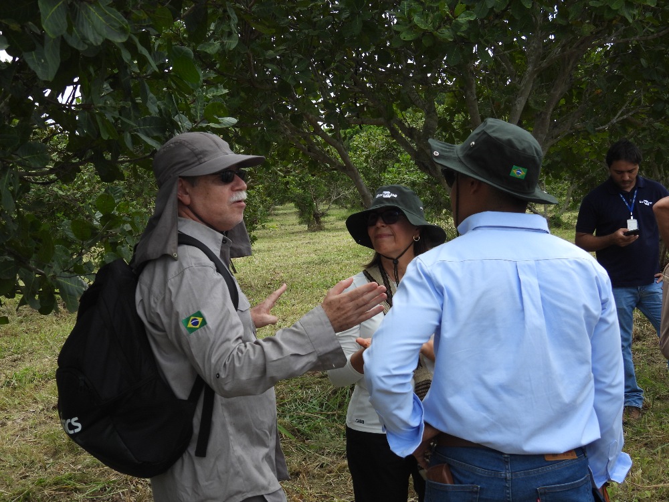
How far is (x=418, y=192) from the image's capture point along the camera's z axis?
51.3 ft

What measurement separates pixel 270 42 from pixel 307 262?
37.7 feet

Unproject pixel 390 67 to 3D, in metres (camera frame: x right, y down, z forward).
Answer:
(0.47, -1.54, 5.40)

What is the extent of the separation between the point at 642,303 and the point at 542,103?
1.77m

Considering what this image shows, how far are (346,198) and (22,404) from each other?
26.4 meters

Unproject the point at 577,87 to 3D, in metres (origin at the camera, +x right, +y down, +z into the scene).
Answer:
(2.48, -1.67, 6.59)

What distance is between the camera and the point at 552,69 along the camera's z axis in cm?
607

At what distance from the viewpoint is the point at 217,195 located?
82.6 inches

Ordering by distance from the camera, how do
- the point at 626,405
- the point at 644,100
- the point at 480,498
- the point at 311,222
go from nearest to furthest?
the point at 480,498
the point at 626,405
the point at 644,100
the point at 311,222

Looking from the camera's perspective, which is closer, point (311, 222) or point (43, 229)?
point (43, 229)

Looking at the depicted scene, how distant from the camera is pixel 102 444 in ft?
5.99

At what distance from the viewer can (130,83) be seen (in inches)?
86.0

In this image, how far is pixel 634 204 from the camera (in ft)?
16.6

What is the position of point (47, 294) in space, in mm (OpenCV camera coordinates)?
(-1175, 180, 2643)

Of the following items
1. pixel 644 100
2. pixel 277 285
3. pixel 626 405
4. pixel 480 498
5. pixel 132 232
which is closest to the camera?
pixel 480 498

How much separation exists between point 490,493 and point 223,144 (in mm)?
1334

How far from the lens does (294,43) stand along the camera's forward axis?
175 inches

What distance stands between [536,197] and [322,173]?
5.35 metres

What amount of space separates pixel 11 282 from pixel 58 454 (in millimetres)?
3067

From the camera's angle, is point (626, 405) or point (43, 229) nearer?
point (43, 229)

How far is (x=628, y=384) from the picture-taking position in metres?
5.02

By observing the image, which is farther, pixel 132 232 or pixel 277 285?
pixel 277 285

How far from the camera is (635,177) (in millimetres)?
5043
